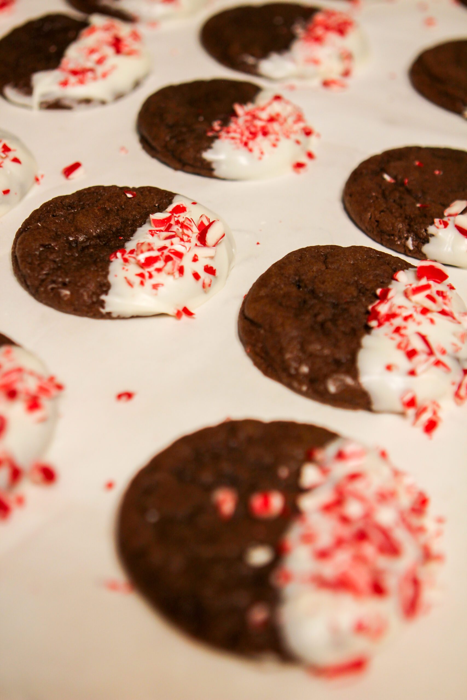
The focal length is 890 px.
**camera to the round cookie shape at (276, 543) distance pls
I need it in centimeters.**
17.9

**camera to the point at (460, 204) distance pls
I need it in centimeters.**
24.8

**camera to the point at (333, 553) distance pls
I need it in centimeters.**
17.4

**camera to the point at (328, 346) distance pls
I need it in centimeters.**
21.0

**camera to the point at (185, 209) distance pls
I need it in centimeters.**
23.7

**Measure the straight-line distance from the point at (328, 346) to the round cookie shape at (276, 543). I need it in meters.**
0.053

